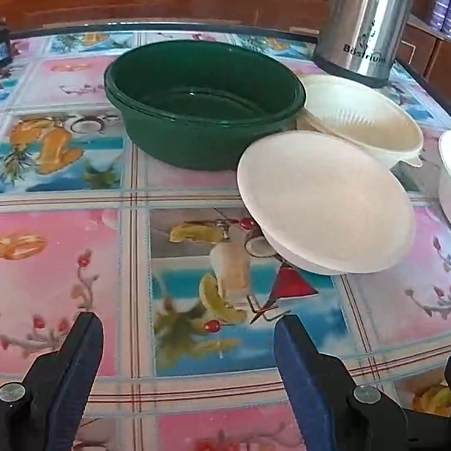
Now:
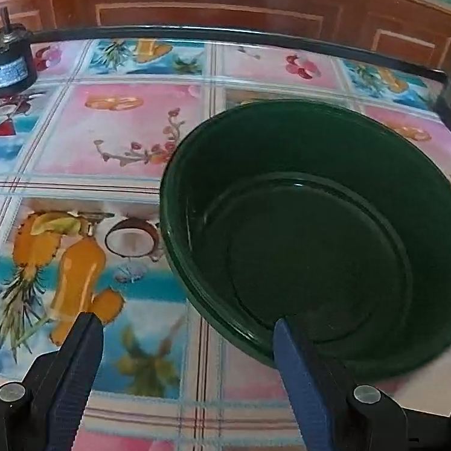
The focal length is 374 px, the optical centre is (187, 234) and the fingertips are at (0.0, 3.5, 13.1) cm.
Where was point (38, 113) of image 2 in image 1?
[18, 77]
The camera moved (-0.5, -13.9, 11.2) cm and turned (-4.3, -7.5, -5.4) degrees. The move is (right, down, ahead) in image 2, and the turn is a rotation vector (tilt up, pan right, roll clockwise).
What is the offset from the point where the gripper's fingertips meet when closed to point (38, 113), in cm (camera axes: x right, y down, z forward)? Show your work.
Match in image 1: (18, 77)
Lens distortion: too large to triangulate
Estimated depth ≈ 30.9 cm
Right of the camera ≈ -13.5 cm
Down from the camera ≈ -11.0 cm
From the fingertips = (right, down, depth) - fingertips = (-13.5, -11.0, 30.9) - (0.0, 3.5, 13.1) = (-13.5, -14.5, 17.8) cm
Would the fingertips close on that exact spot? no
